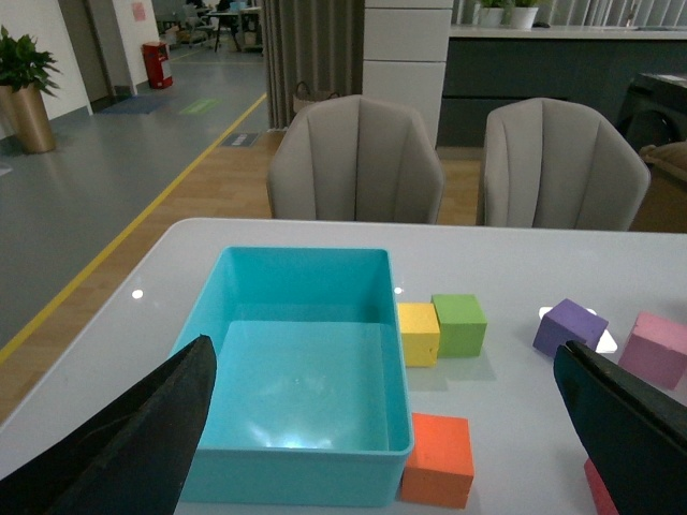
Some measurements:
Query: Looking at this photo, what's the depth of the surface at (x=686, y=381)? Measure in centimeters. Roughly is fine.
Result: Approx. 53 centimeters.
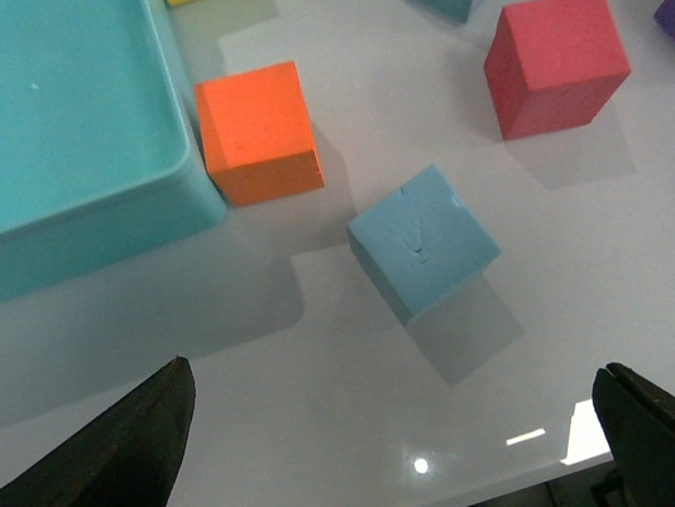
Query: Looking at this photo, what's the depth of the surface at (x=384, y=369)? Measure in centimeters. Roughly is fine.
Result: Approx. 31 centimeters.
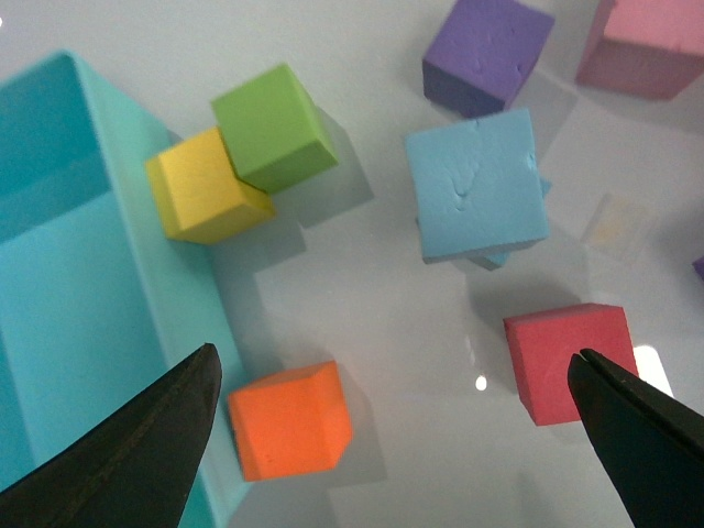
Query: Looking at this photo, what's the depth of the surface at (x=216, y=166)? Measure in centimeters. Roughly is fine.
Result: Approx. 29 centimeters.
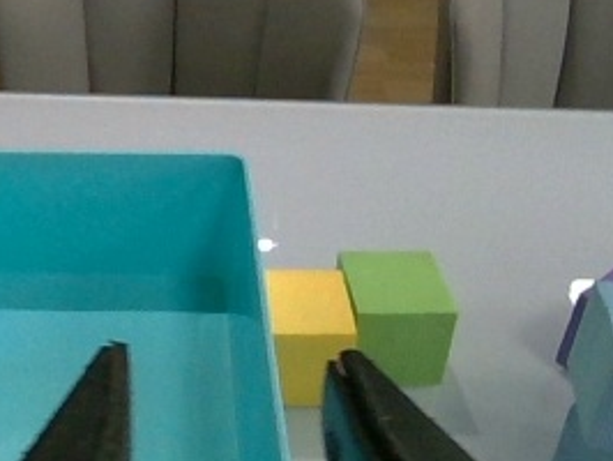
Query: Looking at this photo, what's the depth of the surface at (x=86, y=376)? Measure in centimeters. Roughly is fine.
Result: Approx. 9 centimeters.
